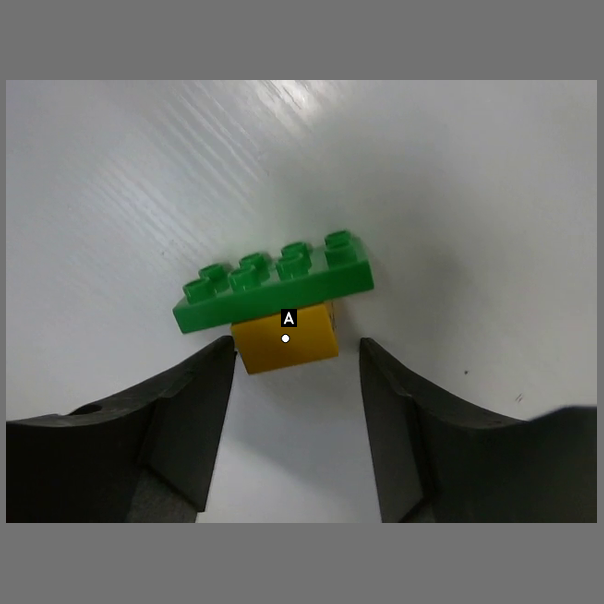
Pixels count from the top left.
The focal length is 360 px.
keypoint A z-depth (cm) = 11.7
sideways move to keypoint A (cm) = left: 0.2
